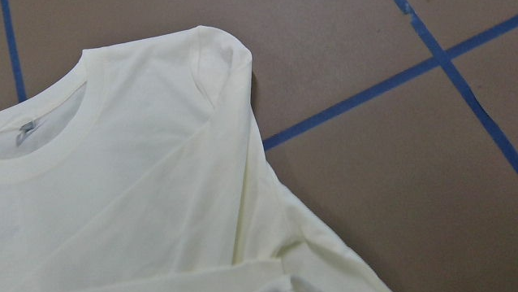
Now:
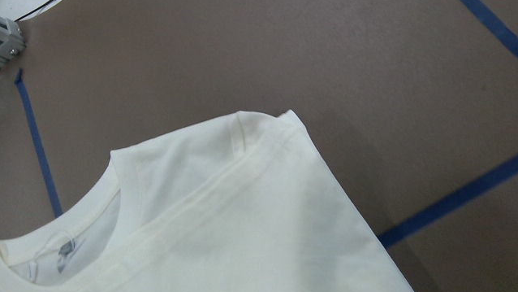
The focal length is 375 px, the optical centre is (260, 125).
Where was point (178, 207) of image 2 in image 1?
[136, 98]
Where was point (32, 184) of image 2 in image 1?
[0, 73]
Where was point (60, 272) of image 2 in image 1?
[18, 145]
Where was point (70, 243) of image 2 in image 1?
[31, 123]
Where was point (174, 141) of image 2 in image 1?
[141, 48]
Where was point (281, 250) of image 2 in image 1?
[217, 132]
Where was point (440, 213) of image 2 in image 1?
[337, 111]
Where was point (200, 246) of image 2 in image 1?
[151, 127]
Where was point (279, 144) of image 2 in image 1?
[228, 56]
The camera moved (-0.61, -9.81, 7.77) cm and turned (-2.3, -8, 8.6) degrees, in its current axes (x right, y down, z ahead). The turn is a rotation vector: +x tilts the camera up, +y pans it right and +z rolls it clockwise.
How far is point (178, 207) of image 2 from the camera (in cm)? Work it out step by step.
Match in image 1: (136, 98)
Lens distortion: small
With the camera's turn undone = (136, 98) rotated by (2.3, 8, -8.6) degrees = (188, 99)
Shift in y = 99 − 207 = -108 px
Pixels from centre = 99 − 125 = -26 px
Depth = (focal length × move down − pixels from centre × move ahead) ÷ shift = (375 × (-9.81) − (-26) × 7.77) ÷ (-108) = (-3678.75 − (-202.02)) ÷ (-108) = -3476.73 ÷ (-108) = 32.2 cm
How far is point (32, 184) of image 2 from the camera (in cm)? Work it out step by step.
Match in image 1: (0, 73)
Lens distortion: small
With the camera's turn undone = (0, 73) rotated by (2.3, 8, -8.6) degrees = (65, 95)
Shift in y = 95 − 184 = -89 px
Pixels from centre = 95 − 125 = -30 px
Depth = (focal length × move down − pixels from centre × move ahead) ÷ shift = (375 × (-9.81) − (-30) × 7.77) ÷ (-89) = (-3678.75 − (-233.1)) ÷ (-89) = -3445.65 ÷ (-89) = 38.7 cm
